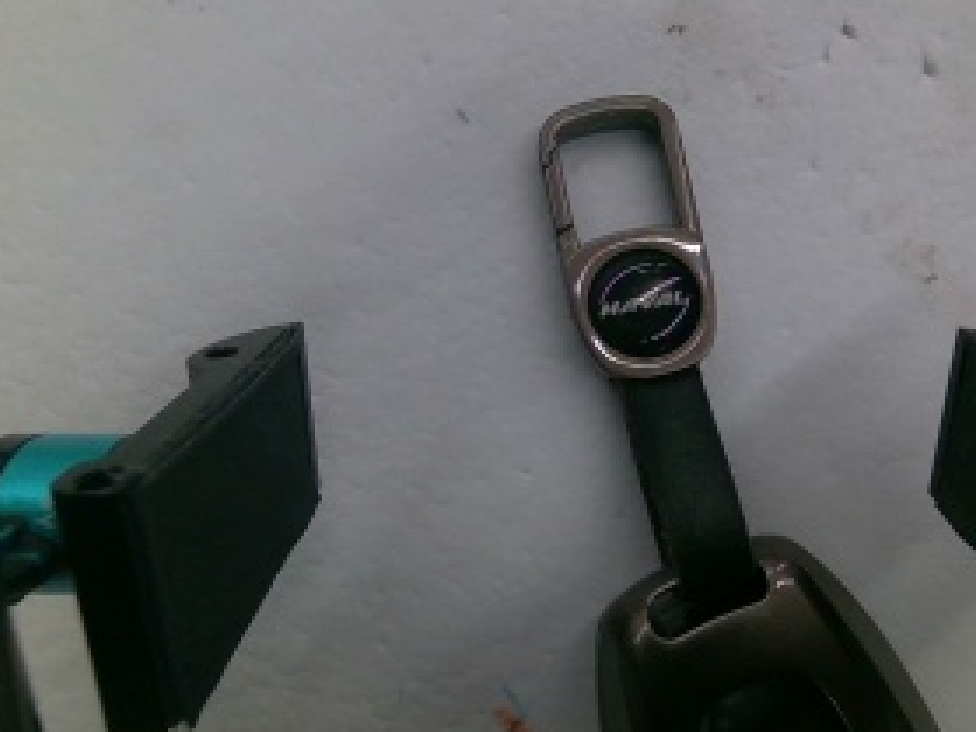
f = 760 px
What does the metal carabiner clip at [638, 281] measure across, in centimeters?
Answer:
approximately 2.1 cm
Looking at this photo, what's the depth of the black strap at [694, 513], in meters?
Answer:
approximately 0.099 m
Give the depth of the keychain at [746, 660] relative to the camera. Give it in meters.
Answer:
approximately 0.092 m
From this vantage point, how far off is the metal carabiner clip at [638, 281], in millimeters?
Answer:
approximately 107 mm
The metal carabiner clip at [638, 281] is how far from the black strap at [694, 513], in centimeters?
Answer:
approximately 3.2 cm
